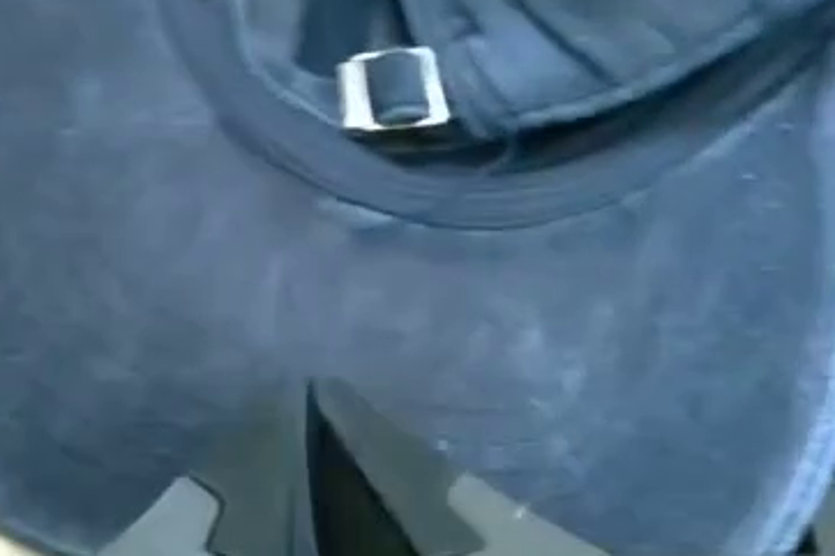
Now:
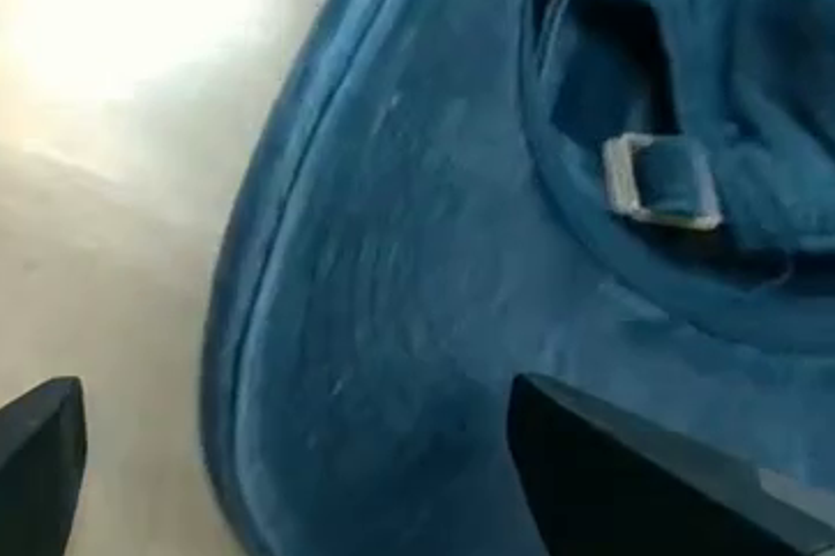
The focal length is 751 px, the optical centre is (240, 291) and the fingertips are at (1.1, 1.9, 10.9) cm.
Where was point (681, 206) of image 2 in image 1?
[410, 111]
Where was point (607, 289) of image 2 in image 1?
[329, 207]
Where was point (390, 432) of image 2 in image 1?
[107, 382]
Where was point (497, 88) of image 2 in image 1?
[145, 53]
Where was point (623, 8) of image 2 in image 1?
out of view
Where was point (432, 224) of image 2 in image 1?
[97, 195]
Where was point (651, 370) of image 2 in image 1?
[381, 274]
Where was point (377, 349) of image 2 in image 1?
[61, 317]
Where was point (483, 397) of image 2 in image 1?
[208, 335]
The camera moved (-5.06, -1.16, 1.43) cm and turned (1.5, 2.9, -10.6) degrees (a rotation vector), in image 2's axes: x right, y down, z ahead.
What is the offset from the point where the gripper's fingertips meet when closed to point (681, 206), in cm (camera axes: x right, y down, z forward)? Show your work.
Match in image 1: (410, 111)
Lens distortion: small
Corrected for the turn = (410, 111) rotated by (-1.5, -2.9, 10.6) degrees = (398, 164)
Parallax in x = 398 - 681 = -283 px
Pixels from centre = 398 - 240 = 158 px
Depth = (focal length * move right - pixels from centre * move ahead) / parallax = (751 * (-5.06) - 158 * 1.43) / (-283) = (-3800.06 - 225.94) / (-283) = -4026 / (-283) = 14.2 cm
Right of the camera = (x - centre x) * depth / focal length = (681 - 240) * 14.2 / 751 = 8.3 cm
Down from the camera = (y - centre y) * depth / focal length = (206 - 291) * 14.2 / 751 = -1.6 cm
From the fingertips = (right, down, depth) - fingertips = (8.3, -1.6, 14.2) - (1.1, 1.9, 10.9) = (7.2, -3.5, 3.3) cm
Between the fingers? no
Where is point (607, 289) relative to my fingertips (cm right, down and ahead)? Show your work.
Match in image 1: (329, 207)
Lens distortion: small
Corrected for the turn = (329, 207) rotated by (-1.5, -2.9, 10.6) degrees = (303, 241)
Parallax in x = 303 - 607 = -304 px
Pixels from centre = 303 - 240 = 63 px
Depth = (focal length * move right - pixels from centre * move ahead) / parallax = (751 * (-5.06) - 63 * 1.43) / (-304) = (-3800.06 - 90.09) / (-304) = -3890.15 / (-304) = 12.8 cm
Right of the camera = (x - centre x) * depth / focal length = (607 - 240) * 12.8 / 751 = 6.3 cm
Down from the camera = (y - centre y) * depth / focal length = (289 - 291) * 12.8 / 751 = 0.0 cm
From the fingertips = (right, down, depth) - fingertips = (6.3, 0.0, 12.8) - (1.1, 1.9, 10.9) = (5.2, -1.9, 1.9) cm
Between the fingers? no
